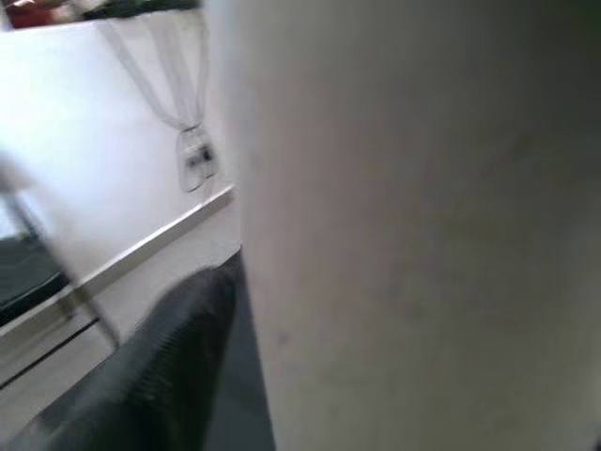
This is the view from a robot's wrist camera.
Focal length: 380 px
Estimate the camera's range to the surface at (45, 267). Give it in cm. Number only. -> 87.9
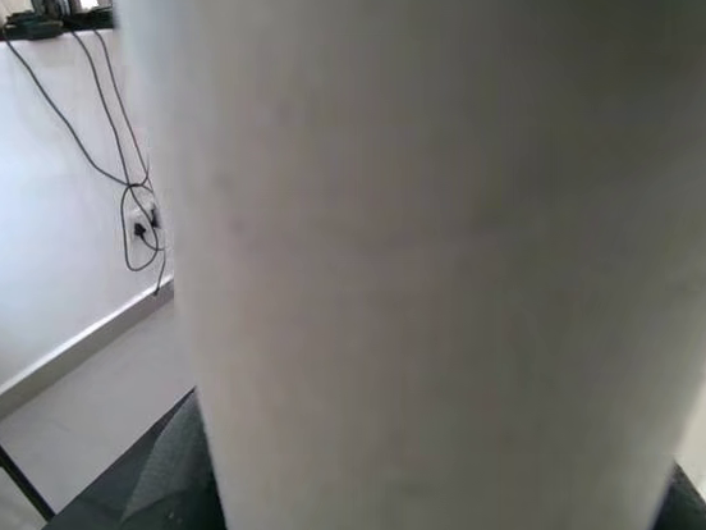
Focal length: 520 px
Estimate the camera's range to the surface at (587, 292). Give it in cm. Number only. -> 5.1
